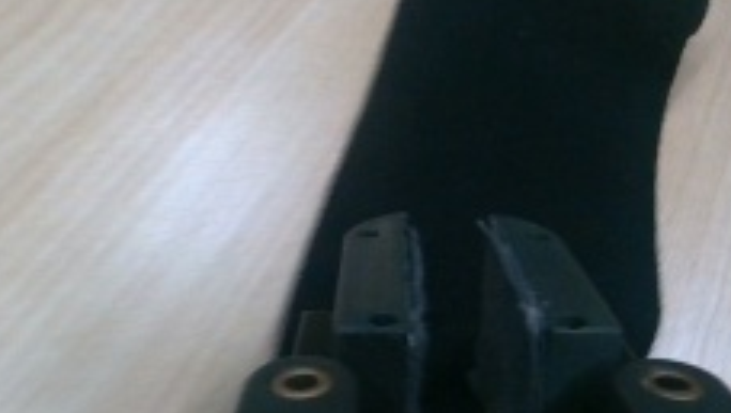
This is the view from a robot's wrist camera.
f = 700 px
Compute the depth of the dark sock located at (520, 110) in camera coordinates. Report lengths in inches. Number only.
7.6

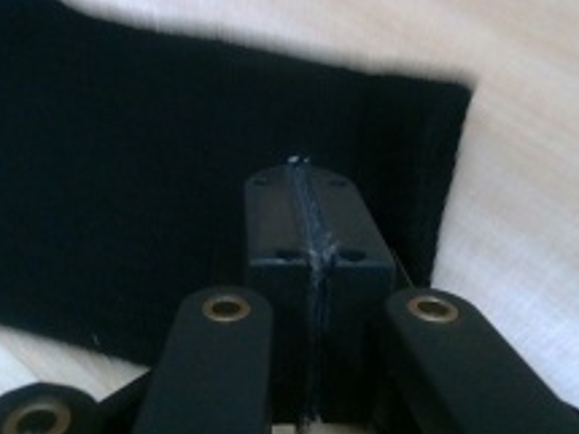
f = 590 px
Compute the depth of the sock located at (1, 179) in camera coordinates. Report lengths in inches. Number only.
3.9

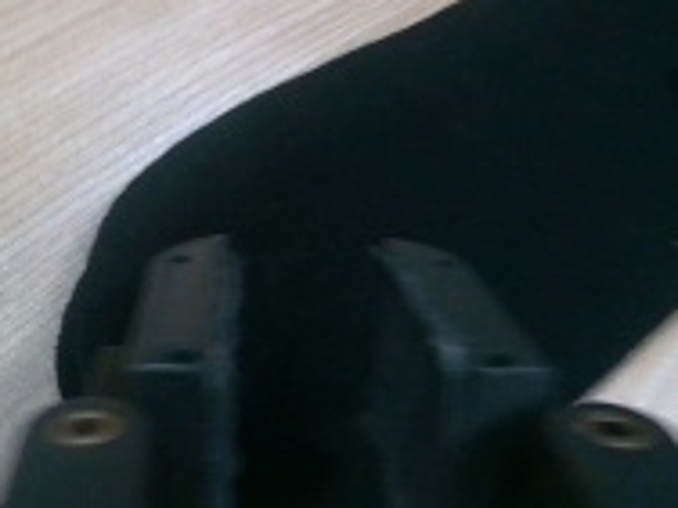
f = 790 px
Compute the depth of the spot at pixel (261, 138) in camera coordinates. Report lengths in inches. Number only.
5.6

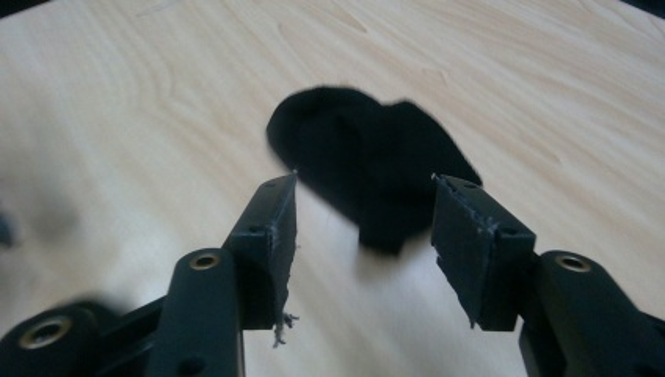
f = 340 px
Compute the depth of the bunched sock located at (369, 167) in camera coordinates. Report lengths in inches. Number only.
7.2

